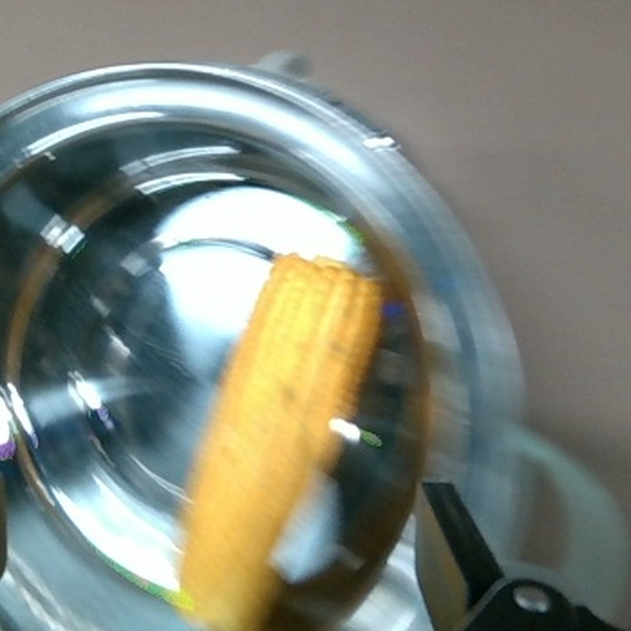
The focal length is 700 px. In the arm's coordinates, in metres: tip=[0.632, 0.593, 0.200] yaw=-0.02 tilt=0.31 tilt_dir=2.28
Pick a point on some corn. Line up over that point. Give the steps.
Corn: at (297, 369)
Where the gripper would land: (294, 424)
Gap right in the picture: about 0.002 m
Gap up in the picture: about 0.022 m
Picture right, in the arm's axes = (cos(yaw), sin(yaw)) = (cos(-0.02), sin(-0.02)) = (1.000, -0.020)
Picture up, in the arm's axes = (-sin(yaw), cos(yaw)) = (0.020, 1.000)
Move = gap right * picture right + gap up * picture up = 0.002 * (1.000, -0.020) + 0.022 * (0.020, 1.000) = (0.002, 0.022) m
Goal = tip + move = (0.632, 0.593) + (0.002, 0.022) = (0.634, 0.615) m
Distance to move = sqrt(0.002^2 + 0.022^2) = 0.022 m
Lined up to begin with (within 0.02 m)? 0.022 >= 0.02, so no
